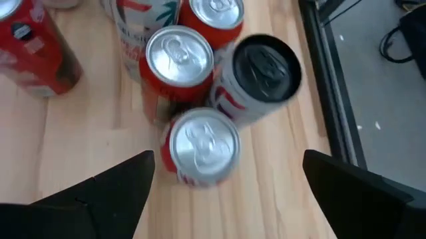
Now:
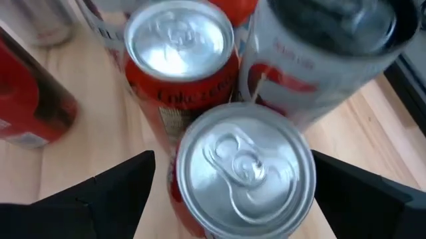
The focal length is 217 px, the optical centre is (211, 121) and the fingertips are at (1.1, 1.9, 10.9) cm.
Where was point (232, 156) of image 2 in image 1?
[200, 137]
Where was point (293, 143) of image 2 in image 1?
[233, 135]
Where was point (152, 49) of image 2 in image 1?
[161, 59]
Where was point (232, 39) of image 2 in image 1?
[212, 64]
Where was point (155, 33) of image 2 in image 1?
[165, 49]
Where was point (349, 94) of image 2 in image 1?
[263, 114]
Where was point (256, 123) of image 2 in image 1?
[217, 122]
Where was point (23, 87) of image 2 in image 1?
[54, 54]
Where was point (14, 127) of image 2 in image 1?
[38, 80]
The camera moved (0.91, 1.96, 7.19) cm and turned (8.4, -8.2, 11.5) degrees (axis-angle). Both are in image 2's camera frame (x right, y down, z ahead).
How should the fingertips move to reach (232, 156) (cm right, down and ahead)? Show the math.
Match in image 1: (200, 137)
Lens distortion: small, but there's too little parallax to triangulate reliably
Depth: about 8.5 cm
Right of the camera = (x - centre x) * depth / focal length = (232 - 211) * 8.5 / 217 = 0.8 cm
Down from the camera = (y - centre y) * depth / focal length = (156 - 121) * 8.5 / 217 = 1.4 cm
Offset = (right, down, depth) - fingertips = (0.8, 1.4, 8.5) - (1.1, 1.9, 10.9) = (-0.3, -0.5, -2.4) cm
Would the fingertips close on that exact spot? maybe
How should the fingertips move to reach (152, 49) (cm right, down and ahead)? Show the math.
Match in image 1: (161, 59)
Lens distortion: small
Without the rotation = (161, 59) rotated by (-8.4, 8.2, -11.5) degrees = (186, 101)
Shift in y = 101 - 49 = 52 px
Pixels from centre = 101 - 121 = -20 px
Depth = (focal length * move down - pixels from centre * move ahead) / shift = (217 * 1.96 - (-20) * 7.19) / 52 = (425.32 - (-143.8)) / 52 = 569.12 / 52 = 10.9 cm
Right of the camera = (x - centre x) * depth / focal length = (152 - 211) * 10.9 / 217 = -3.0 cm
Down from the camera = (y - centre y) * depth / focal length = (49 - 121) * 10.9 / 217 = -3.6 cm
Offset = (right, down, depth) - fingertips = (-3.0, -3.6, 10.9) - (1.1, 1.9, 10.9) = (-4.1, -5.5, 0.0) cm
Would the fingertips close on that exact spot? no
